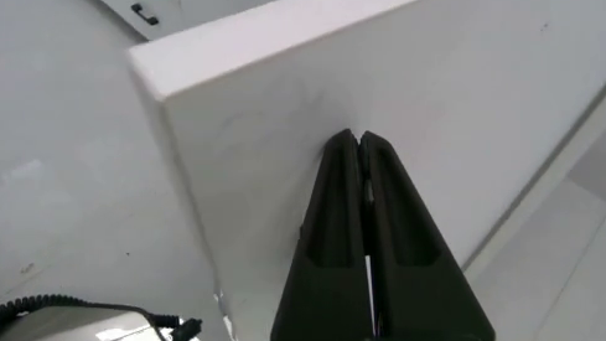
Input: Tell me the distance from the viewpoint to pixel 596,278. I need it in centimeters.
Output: Its depth is about 79.6 centimeters.
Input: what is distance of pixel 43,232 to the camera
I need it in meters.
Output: About 0.871 meters from the camera.
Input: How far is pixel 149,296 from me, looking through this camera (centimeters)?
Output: 80.5 centimeters or so.
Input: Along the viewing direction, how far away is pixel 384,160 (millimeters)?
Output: I'd estimate 107 millimeters.
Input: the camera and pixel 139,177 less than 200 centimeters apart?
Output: Yes
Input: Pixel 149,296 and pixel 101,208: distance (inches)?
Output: About 9.6 inches apart.
